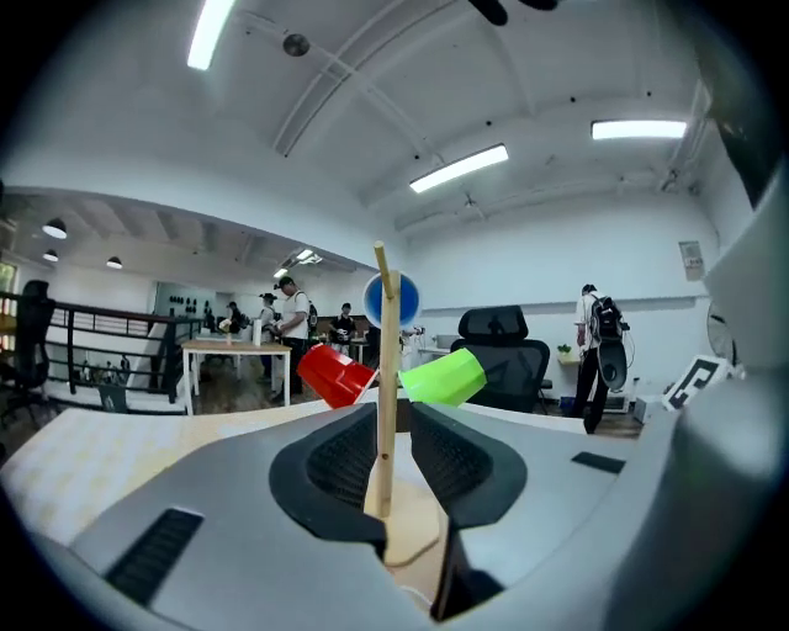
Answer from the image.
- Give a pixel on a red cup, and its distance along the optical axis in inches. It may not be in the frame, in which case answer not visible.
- column 329, row 374, 7 inches
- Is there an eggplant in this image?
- No
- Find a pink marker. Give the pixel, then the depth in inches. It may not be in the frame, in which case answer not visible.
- not visible
